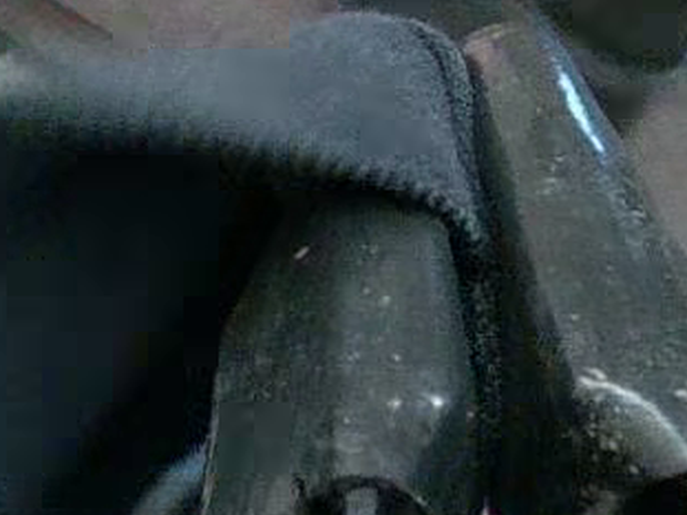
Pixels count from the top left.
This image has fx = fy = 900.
| the point at (376,228) depth estimate | 63 mm |
| the point at (509,332) range from camera | 62 mm |
| camera-to-point at (288,164) distance | 64 mm |
| est. distance the point at (288,164) to the point at (398,102) | 12 mm |
| est. distance the point at (376,228) to the point at (621,32) | 507 mm |
